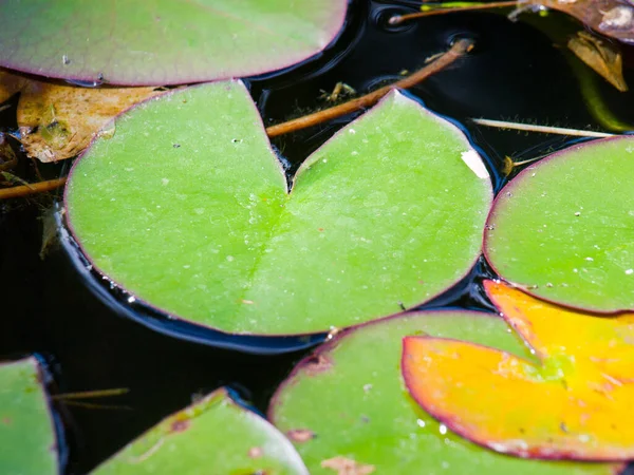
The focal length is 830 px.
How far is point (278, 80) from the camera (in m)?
0.311
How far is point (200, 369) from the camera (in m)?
0.244
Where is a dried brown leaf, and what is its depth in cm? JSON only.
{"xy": [599, 57], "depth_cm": 31.8}
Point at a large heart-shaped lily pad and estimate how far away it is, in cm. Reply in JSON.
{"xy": [265, 234], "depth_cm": 25.5}
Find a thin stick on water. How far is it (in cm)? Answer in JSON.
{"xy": [376, 94], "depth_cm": 30.7}
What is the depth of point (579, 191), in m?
0.266
